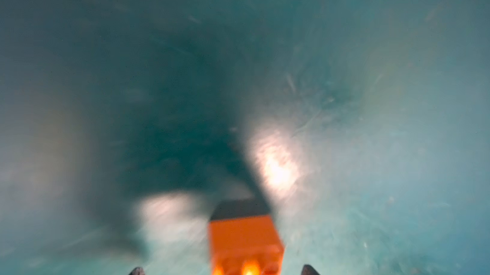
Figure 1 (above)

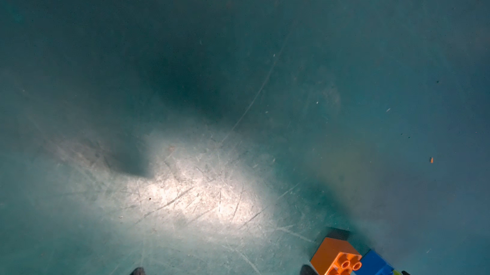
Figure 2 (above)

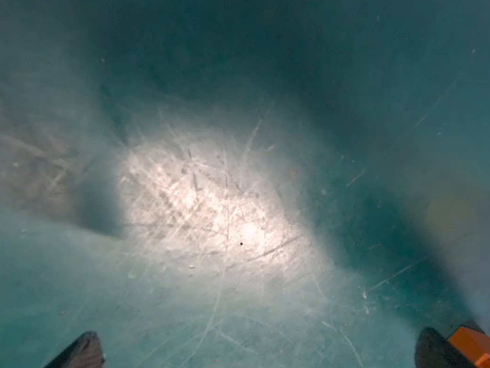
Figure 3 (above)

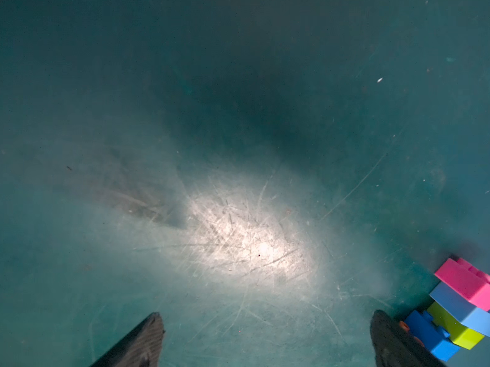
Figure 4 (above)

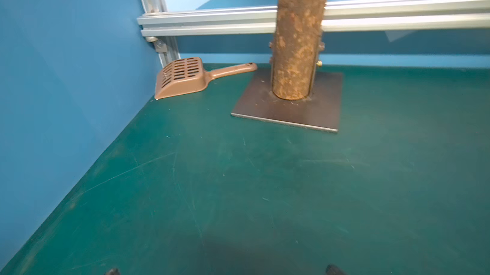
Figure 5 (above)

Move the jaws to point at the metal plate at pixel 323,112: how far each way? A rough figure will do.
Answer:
right: 13 cm, up: 1 cm
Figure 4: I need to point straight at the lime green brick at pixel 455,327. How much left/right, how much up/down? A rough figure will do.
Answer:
right: 17 cm, down: 10 cm
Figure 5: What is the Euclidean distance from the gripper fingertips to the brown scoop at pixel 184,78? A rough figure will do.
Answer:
32 cm
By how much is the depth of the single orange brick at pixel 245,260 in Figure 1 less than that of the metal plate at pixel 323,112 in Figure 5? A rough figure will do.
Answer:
18 cm
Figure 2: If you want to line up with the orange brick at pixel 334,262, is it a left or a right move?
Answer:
right
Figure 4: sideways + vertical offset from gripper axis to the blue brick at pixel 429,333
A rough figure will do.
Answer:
right: 15 cm, down: 11 cm
